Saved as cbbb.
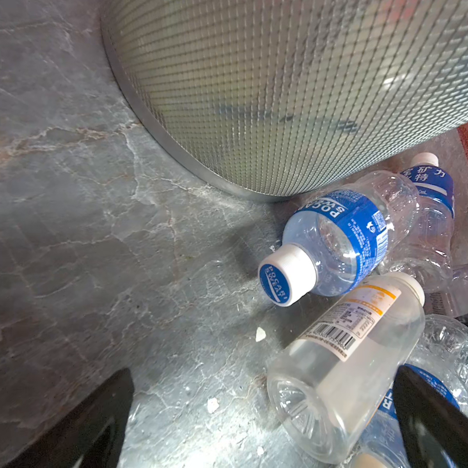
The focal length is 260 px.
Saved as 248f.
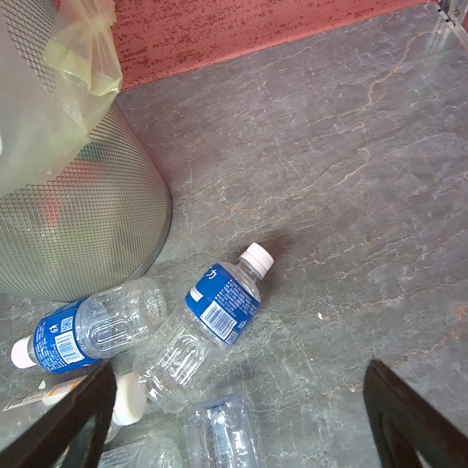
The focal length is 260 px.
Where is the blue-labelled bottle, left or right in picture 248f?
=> left
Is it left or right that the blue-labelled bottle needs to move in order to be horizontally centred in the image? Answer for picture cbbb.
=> left
